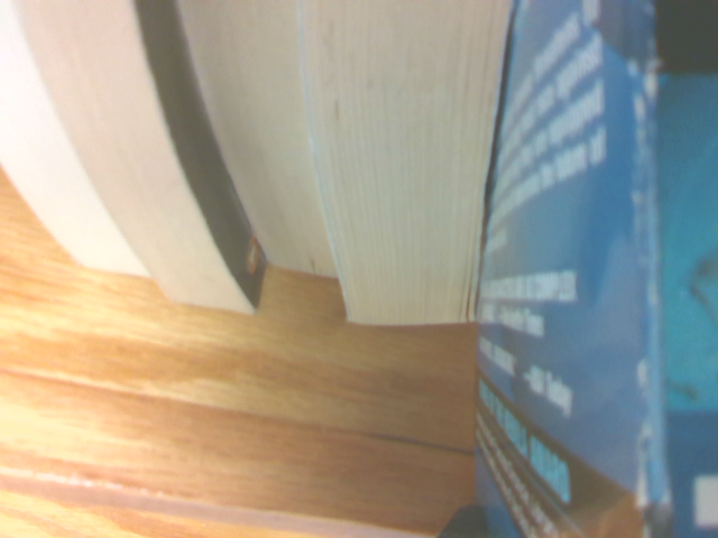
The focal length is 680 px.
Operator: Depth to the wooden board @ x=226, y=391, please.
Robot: 145 millimeters.
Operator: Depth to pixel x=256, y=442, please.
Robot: 143 millimeters.
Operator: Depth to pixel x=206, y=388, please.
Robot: 145 millimeters.
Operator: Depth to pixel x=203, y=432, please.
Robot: 142 millimeters.
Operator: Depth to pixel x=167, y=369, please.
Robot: 144 millimeters.
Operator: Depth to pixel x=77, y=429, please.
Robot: 137 millimeters.
